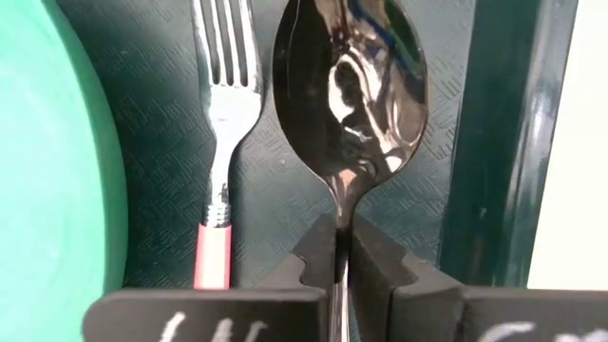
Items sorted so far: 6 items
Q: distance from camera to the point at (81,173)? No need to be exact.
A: About 129 millimeters.
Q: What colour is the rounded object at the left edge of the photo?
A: It is a light mint green.
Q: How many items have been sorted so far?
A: So far, 6 items have been sorted.
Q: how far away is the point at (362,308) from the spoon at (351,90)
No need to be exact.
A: About 60 millimeters.
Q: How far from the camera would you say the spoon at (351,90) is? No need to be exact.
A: About 91 millimeters.
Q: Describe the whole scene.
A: A fork and a shiny spoon lie side by side on a dark, textured surface that looks like a tray. Part of a rounded object shows on the left, and a pale surface lies beyond the tray's edge on the right. The dark gripper fingers are at the bottom, around the spoon's handle.
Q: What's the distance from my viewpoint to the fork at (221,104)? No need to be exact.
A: About 117 millimeters.
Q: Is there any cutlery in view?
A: Yes, there is.
